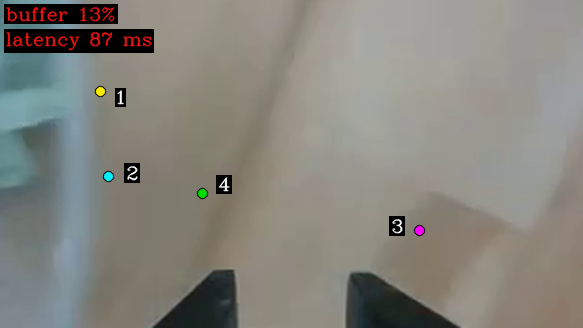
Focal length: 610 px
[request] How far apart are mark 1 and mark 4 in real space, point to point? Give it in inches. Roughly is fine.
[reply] 2 in
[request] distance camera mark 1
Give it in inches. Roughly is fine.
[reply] 7 in
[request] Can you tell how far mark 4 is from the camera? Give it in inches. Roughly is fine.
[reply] 8 in
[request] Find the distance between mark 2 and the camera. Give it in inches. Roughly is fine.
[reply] 7 in
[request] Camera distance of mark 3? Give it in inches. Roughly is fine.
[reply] 8 in
